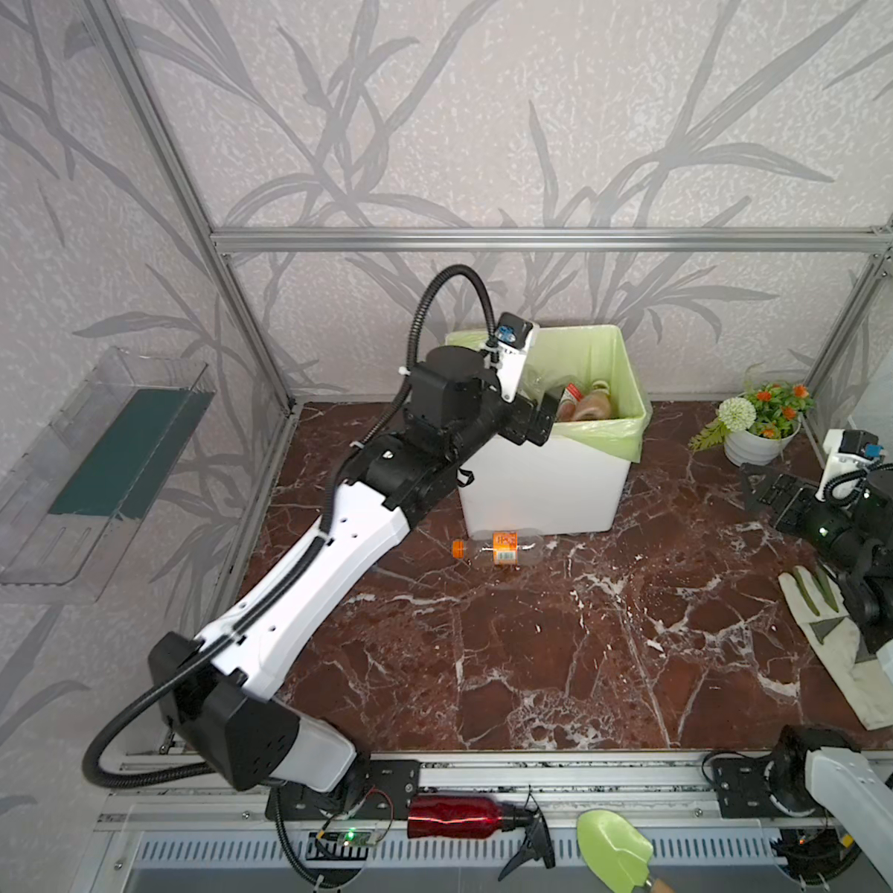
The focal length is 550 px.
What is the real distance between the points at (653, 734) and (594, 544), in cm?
32.6
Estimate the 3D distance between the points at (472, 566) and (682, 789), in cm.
46.1
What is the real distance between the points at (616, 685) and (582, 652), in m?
0.072
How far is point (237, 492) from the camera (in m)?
1.093
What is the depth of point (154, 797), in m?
0.758
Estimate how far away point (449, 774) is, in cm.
77.8
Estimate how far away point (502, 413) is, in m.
0.626
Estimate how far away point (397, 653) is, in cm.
87.6
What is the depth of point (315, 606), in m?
0.453
